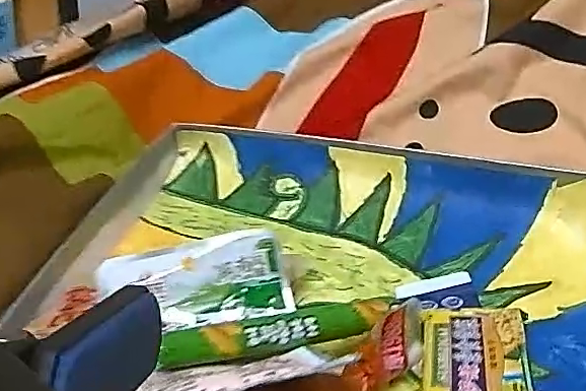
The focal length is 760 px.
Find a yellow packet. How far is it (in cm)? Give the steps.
Pixel: (474, 353)
Edge pixels: (421, 372), (531, 373)
Span in pixels = √((531 - 421)² + (373 - 372)²) = 110 px
Real span ≈ 5.0 cm
Depth = focal length × real span / span in pixels = 760 × 5.0 / 110 = 34.5 cm
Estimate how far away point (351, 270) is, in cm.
44.9
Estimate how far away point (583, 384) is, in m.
0.361
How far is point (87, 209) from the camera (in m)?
0.455
